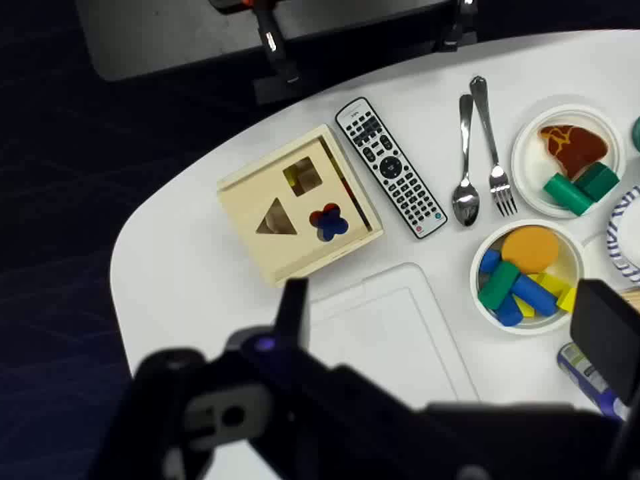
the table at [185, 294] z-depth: 735 millimetres
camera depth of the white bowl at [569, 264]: 663 millimetres
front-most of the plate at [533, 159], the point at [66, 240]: The plate at [533, 159]
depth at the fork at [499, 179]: 661 millimetres
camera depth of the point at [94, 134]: 1501 millimetres
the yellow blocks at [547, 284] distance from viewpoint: 667 millimetres
